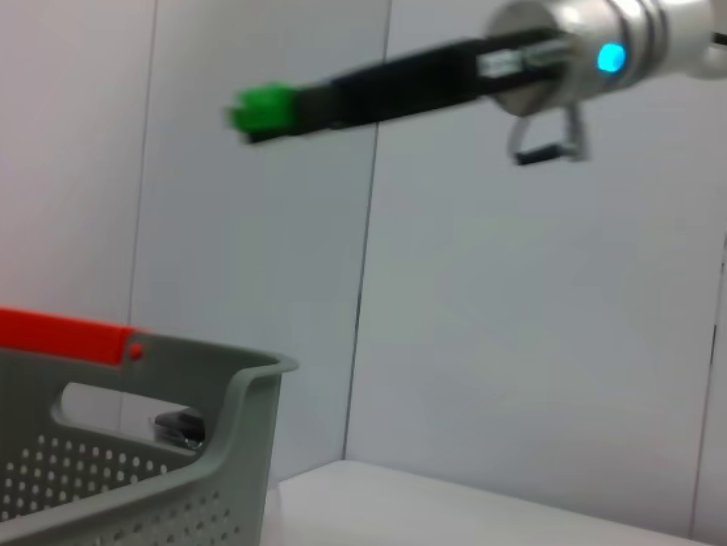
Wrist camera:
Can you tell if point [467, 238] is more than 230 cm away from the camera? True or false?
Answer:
false
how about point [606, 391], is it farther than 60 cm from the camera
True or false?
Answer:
true
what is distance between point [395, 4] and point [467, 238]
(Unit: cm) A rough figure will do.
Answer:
Somewhere around 30 cm.
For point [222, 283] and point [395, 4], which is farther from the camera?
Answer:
Point [395, 4] is further.
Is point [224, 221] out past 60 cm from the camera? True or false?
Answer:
true
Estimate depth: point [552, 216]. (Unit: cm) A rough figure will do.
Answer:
That's 90 cm.
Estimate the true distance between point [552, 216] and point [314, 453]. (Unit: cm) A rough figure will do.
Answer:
About 38 cm apart.
